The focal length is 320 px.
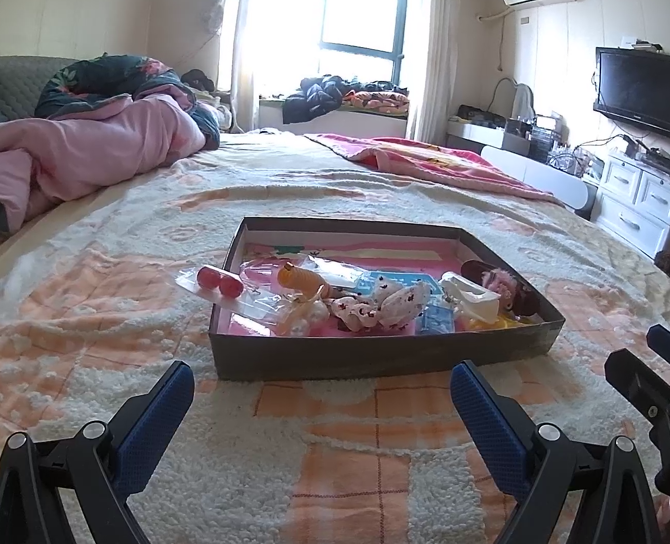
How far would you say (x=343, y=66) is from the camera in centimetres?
284.8

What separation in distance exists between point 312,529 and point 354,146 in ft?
4.321

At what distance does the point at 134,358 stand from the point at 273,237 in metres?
0.231

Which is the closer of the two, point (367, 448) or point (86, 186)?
point (367, 448)

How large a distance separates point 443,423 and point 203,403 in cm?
15.3

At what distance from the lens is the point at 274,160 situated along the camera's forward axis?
2.993 ft

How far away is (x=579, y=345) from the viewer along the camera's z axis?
260 mm

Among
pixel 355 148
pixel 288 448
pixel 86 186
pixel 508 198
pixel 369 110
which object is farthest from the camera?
pixel 369 110

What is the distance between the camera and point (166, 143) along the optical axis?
74.4 centimetres

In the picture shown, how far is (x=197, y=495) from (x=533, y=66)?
3.174m

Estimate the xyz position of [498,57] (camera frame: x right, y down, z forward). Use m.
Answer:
(1.656, -2.141, 2.299)

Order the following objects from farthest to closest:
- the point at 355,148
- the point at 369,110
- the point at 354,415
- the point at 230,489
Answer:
the point at 369,110, the point at 355,148, the point at 354,415, the point at 230,489

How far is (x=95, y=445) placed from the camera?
50 millimetres

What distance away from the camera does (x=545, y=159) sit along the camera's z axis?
1.888 metres

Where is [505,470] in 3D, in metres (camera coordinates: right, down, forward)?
(0.047, 0.053, 0.063)

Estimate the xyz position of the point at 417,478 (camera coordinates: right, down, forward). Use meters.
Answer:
(0.047, 0.113, 0.143)

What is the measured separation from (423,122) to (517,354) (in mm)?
2867

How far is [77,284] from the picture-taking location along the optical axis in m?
0.272

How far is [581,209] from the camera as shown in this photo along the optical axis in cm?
136.8

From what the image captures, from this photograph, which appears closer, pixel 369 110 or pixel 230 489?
pixel 230 489

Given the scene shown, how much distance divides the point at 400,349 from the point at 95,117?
830mm

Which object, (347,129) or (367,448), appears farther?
(347,129)

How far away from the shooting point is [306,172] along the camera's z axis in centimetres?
77.2
